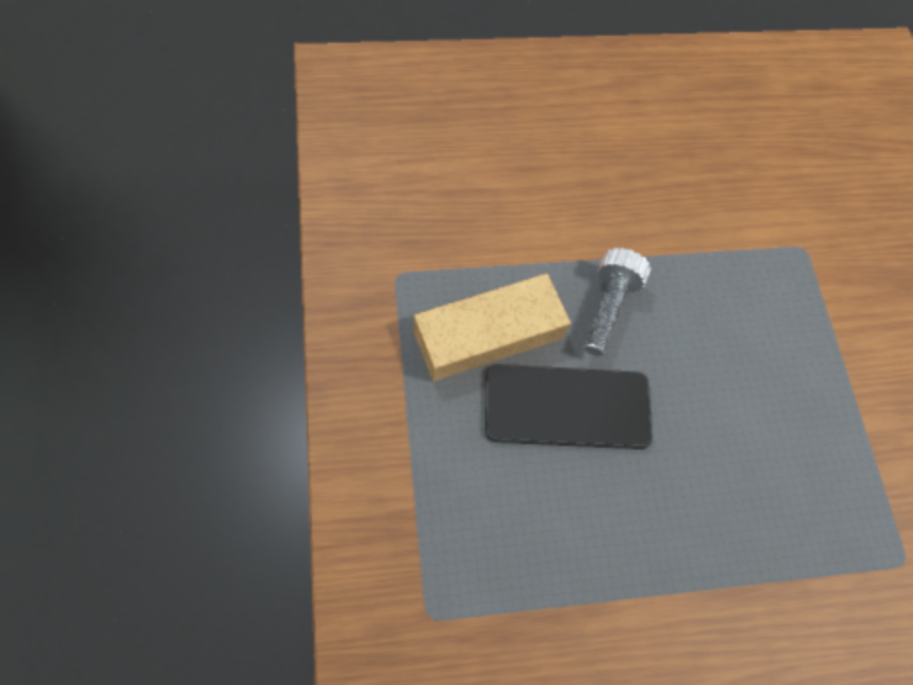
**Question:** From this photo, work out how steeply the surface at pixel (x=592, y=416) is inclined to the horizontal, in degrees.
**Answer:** 0°

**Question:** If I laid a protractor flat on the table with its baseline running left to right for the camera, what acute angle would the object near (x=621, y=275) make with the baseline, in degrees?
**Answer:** 67°

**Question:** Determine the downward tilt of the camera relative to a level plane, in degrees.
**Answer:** 67°

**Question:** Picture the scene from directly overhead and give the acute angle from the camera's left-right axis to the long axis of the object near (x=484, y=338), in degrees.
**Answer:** 21°

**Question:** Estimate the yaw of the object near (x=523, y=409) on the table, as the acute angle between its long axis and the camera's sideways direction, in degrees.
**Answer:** 2°

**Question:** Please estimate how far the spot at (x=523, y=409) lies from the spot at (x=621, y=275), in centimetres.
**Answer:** 17 cm

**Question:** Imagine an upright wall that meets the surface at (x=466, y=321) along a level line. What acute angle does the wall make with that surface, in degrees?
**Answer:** 90°

